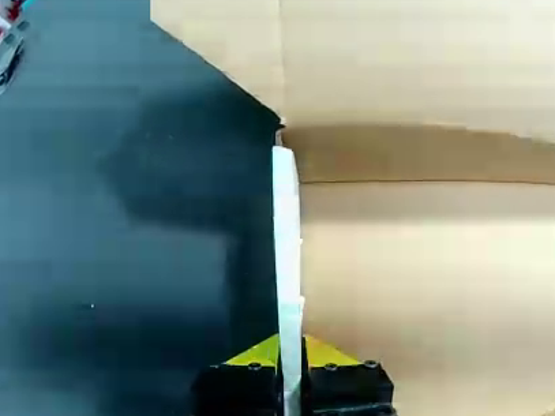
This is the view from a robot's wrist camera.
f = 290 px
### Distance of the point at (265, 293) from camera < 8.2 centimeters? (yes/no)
No

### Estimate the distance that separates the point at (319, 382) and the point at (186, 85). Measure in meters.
Around 0.153 meters, point to point.

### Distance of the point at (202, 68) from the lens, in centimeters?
Somewhere near 14.6 centimeters.

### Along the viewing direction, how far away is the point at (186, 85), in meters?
I'd say 0.145 meters.

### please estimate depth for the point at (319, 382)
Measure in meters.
The point at (319, 382) sits about 0.067 meters away.

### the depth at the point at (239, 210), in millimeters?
126 millimeters, roughly.

